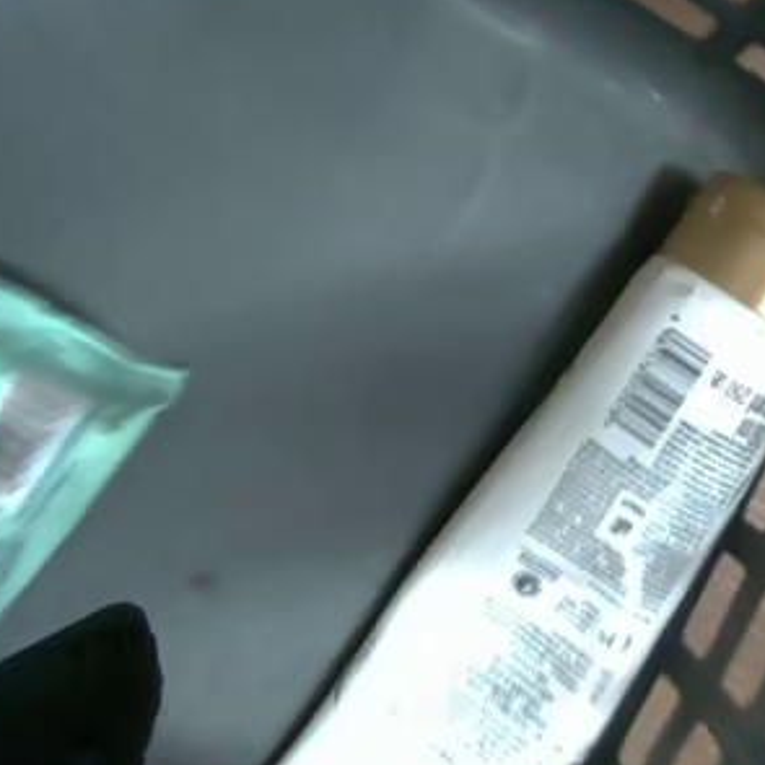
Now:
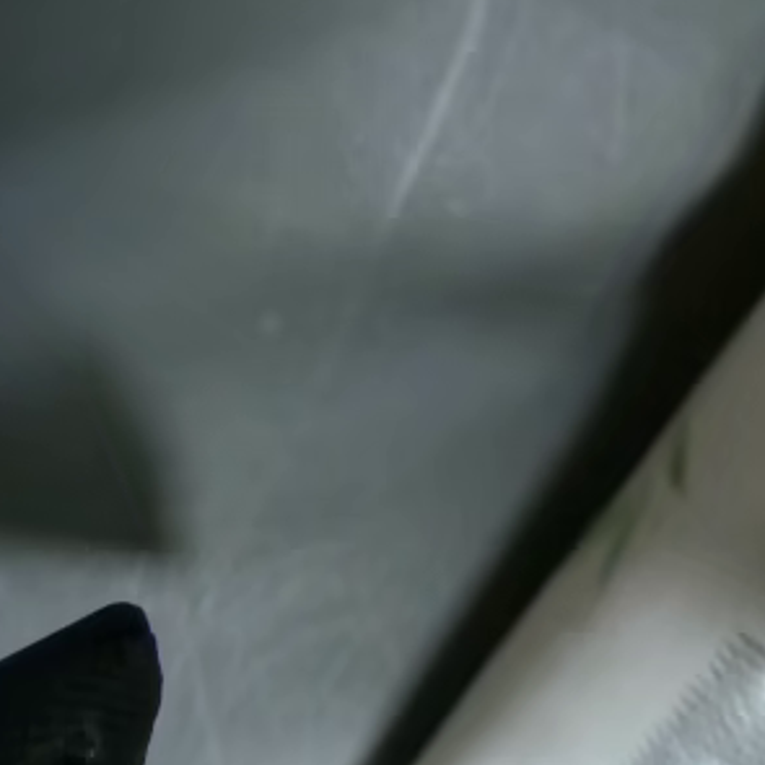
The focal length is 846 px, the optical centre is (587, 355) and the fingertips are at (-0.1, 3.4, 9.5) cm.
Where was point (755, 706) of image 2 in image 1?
[595, 480]
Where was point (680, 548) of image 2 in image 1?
[566, 400]
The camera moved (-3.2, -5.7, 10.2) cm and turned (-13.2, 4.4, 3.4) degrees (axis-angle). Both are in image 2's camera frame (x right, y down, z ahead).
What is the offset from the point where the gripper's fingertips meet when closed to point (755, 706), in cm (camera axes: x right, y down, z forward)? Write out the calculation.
Same point in image 1: (595, 480)
Lens distortion: small
Corrected for the turn = (595, 480) rotated by (13.2, -4.4, -3.4) degrees = (531, 285)
Parallax in y = 285 - 706 = -421 px
Pixels from centre = 285 - 355 = -70 px
Depth = (focal length * move down - pixels from centre * move ahead) / parallax = (846 * (-5.7) - (-70) * 10.2) / (-421) = (-4822.2 - (-714)) / (-421) = -4108.2 / (-421) = 9.8 cm
Right of the camera = (x - centre x) * depth / focal length = (755 - 587) * 9.8 / 846 = 1.9 cm
Down from the camera = (y - centre y) * depth / focal length = (706 - 355) * 9.8 / 846 = 4.1 cm
Offset = (right, down, depth) - fingertips = (1.9, 4.1, 9.8) - (-0.1, 3.4, 9.5) = (2.0, 0.7, 0.3) cm
Is that point where the fingertips would close? maybe
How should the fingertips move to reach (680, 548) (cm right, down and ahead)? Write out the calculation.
Same point in image 1: (566, 400)
Lens distortion: small
Corrected for the turn = (566, 400) rotated by (13.2, -4.4, -3.4) degrees = (497, 206)
Parallax in y = 206 - 548 = -342 px
Pixels from centre = 206 - 355 = -149 px
Depth = (focal length * move down - pixels from centre * move ahead) / parallax = (846 * (-5.7) - (-149) * 10.2) / (-342) = (-4822.2 - (-1519.8)) / (-342) = -3302.4 / (-342) = 9.7 cm
Right of the camera = (x - centre x) * depth / focal length = (680 - 587) * 9.7 / 846 = 1.1 cm
Down from the camera = (y - centre y) * depth / focal length = (548 - 355) * 9.7 / 846 = 2.2 cm
Offset = (right, down, depth) - fingertips = (1.1, 2.2, 9.7) - (-0.1, 3.4, 9.5) = (1.2, -1.2, 0.2) cm
Is that point where the fingertips would close? maybe
